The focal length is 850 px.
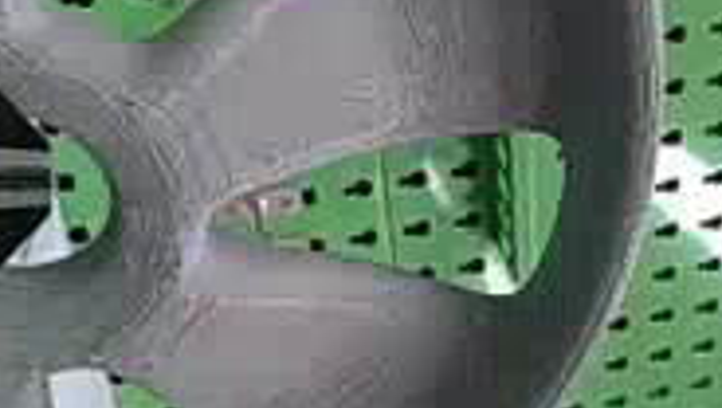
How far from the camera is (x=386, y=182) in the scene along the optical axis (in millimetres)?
759

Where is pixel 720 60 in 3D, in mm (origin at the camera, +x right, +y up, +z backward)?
(328, 131, -759)

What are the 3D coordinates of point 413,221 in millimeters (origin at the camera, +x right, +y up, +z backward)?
(49, -16, -779)

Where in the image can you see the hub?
(162, 178)

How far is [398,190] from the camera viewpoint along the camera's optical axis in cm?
76.4

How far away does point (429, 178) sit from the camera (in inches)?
30.11

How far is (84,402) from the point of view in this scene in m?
0.703

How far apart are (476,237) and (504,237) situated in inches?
1.40

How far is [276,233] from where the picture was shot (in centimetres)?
76.4

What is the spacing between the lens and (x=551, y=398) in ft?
0.751

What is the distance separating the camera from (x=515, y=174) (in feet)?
2.303

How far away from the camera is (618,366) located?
887mm
